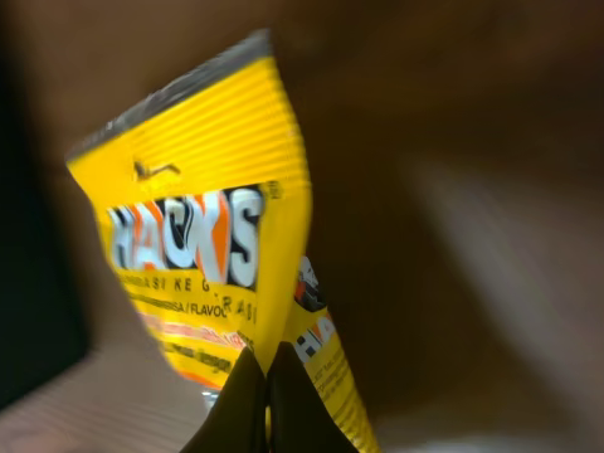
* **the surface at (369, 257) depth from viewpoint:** 0.143 meters
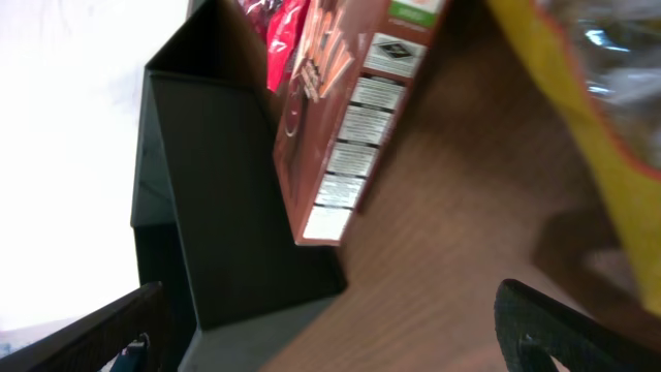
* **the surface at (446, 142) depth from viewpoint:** 0.130 meters
